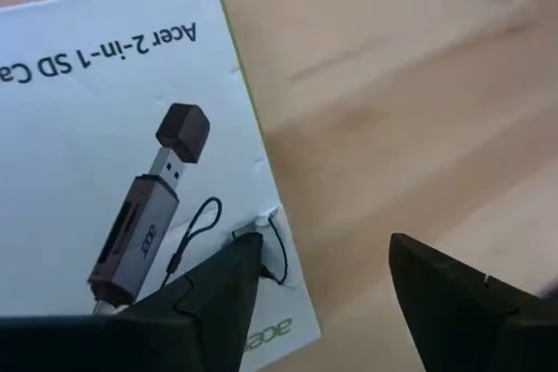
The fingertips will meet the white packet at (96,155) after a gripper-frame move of 52 mm to the left, 38 mm up and 27 mm back.
